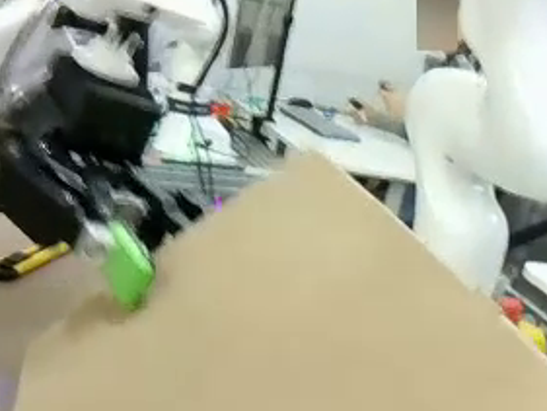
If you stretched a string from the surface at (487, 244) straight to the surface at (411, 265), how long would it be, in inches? 23.0 in.
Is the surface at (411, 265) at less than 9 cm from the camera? No.
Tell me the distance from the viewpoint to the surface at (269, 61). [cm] 243.8 cm.
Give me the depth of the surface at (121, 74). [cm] 39.8 cm.
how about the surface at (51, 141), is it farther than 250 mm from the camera Yes.
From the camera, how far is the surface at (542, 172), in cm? 67.7 cm.
